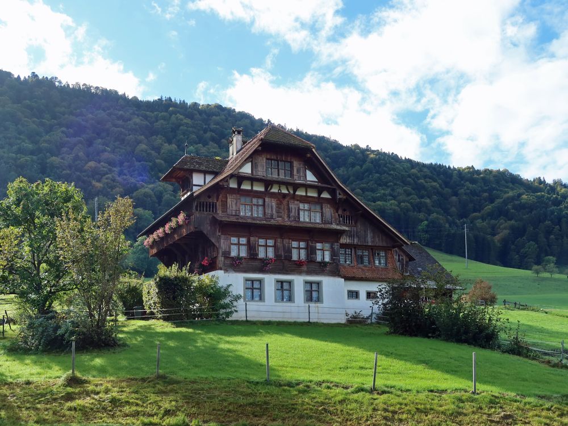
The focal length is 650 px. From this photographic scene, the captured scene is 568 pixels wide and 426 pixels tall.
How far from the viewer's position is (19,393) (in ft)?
68.1

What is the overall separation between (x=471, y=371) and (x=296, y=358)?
7.20m

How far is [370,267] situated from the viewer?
50219 mm

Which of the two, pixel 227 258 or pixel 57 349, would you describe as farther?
pixel 227 258

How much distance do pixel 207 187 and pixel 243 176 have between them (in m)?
2.93

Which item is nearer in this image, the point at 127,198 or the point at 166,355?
the point at 166,355

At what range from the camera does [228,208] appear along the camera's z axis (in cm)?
4369

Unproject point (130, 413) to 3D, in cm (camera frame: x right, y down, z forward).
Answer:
(-462, 604, 1953)

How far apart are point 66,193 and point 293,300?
16.4 metres

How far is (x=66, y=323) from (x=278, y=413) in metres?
12.9

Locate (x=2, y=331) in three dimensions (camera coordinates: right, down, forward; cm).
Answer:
(-1533, 645, 3525)

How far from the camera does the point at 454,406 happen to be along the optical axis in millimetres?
21219

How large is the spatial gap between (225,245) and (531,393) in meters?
24.0

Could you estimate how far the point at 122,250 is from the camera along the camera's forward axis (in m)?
31.2

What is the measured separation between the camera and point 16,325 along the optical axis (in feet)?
122

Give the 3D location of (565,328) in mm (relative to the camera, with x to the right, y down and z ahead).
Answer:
(21774, 8899, 50062)

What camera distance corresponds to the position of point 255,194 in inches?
1764

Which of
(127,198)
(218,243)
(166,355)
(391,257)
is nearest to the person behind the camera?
(166,355)

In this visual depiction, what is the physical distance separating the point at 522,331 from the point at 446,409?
1009 inches

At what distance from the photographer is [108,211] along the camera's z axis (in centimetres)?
3116

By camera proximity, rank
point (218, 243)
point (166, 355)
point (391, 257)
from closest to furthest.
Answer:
point (166, 355) < point (218, 243) < point (391, 257)

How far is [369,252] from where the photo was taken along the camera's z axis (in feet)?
166
